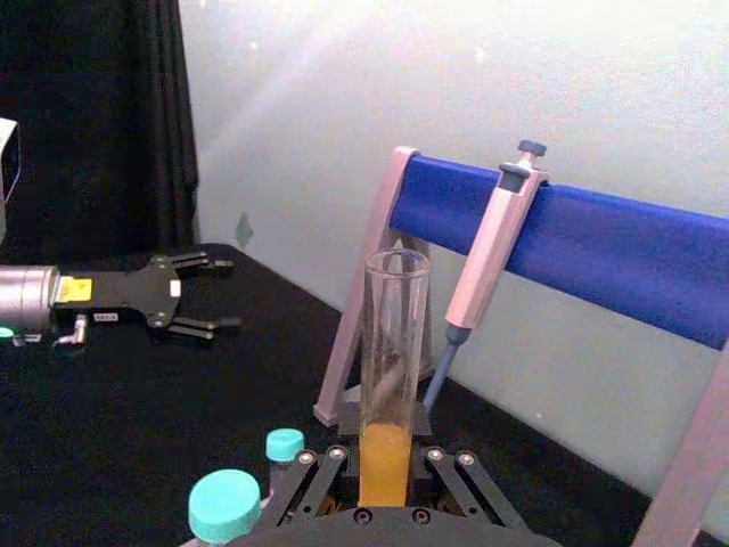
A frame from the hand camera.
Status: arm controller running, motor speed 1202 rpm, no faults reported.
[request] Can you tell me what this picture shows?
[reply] A gripper holds a clear tube with orange contents over a black table, with a pipette on a pink and blue rack, teal-capped containers and another robotic gripper nearby.
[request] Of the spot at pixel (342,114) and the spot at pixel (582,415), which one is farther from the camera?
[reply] Looks like the spot at pixel (342,114).
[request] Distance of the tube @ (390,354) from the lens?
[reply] Depth: 11.8 centimetres.
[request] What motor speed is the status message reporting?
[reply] 1202 rpm
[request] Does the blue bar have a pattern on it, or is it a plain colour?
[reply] The blue bar is a plain, solid colour with no pattern.
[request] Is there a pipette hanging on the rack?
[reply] Yes, a pink and grey pipette is hanging on the rack.
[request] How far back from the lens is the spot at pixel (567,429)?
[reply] 45.4 centimetres, roughly.
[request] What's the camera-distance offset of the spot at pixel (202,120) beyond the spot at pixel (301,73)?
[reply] Just about 25.6 centimetres.
